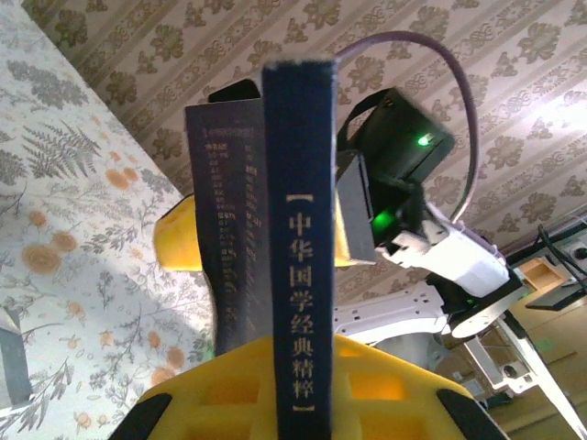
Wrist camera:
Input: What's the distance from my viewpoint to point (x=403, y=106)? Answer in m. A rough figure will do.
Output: About 0.26 m.
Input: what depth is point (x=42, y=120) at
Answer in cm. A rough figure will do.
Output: The camera is 52 cm from point (x=42, y=120).
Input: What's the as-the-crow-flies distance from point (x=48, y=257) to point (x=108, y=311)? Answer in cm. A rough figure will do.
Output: Approximately 9 cm.
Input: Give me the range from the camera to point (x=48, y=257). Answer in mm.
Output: 401 mm from the camera.
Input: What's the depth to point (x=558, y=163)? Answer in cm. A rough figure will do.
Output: It's about 69 cm away.
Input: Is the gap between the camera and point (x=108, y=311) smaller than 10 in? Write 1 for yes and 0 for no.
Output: 0
